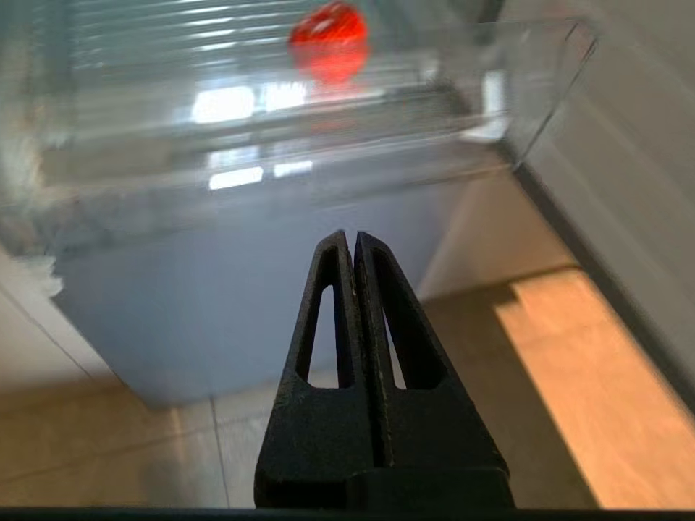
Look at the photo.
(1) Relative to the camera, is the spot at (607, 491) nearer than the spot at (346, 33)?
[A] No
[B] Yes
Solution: A
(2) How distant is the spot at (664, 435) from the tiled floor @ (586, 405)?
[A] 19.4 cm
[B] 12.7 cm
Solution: A
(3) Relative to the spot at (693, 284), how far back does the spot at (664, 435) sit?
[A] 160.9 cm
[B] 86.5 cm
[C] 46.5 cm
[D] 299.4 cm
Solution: B
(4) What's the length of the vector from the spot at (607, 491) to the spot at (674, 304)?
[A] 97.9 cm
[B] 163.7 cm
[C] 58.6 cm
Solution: A
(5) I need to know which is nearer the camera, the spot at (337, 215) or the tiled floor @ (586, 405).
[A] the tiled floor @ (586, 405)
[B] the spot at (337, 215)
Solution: B
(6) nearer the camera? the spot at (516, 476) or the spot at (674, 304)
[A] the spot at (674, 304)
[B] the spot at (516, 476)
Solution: A
